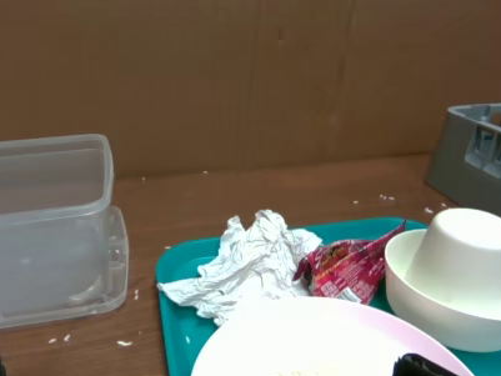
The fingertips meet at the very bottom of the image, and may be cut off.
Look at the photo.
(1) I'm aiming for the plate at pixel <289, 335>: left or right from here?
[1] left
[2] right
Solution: 2
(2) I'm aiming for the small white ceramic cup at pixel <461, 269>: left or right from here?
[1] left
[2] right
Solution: 2
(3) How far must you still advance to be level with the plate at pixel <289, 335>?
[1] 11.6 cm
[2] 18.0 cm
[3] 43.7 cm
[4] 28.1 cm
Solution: 2
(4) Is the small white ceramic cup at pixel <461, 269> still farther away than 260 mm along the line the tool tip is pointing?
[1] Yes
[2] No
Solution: 2
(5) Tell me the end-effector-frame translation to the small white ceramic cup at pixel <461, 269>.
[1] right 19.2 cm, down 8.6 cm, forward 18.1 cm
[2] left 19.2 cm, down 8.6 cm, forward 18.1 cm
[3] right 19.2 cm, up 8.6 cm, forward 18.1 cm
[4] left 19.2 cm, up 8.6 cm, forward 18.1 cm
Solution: 1
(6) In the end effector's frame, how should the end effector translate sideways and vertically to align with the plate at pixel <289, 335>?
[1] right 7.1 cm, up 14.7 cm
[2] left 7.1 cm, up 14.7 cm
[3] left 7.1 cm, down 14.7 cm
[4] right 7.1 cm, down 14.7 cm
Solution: 4
